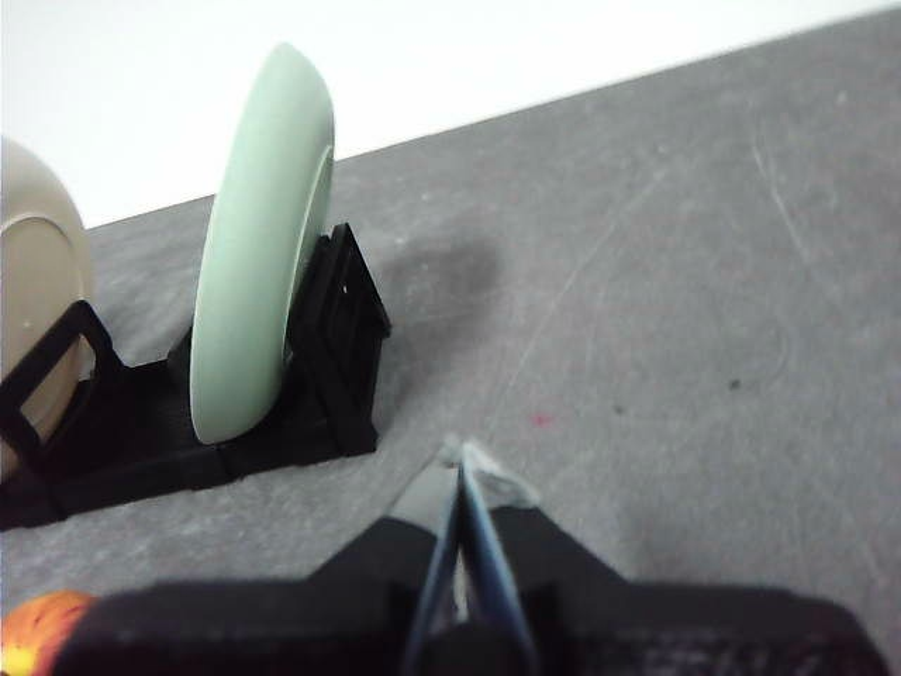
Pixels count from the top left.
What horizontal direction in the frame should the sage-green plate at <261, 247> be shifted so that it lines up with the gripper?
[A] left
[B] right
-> [B] right
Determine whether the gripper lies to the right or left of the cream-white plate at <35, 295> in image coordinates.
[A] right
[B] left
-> [A] right
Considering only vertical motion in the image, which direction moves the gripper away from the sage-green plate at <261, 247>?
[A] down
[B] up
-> [A] down
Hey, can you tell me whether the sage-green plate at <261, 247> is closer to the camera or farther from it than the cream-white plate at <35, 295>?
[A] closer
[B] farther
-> [A] closer
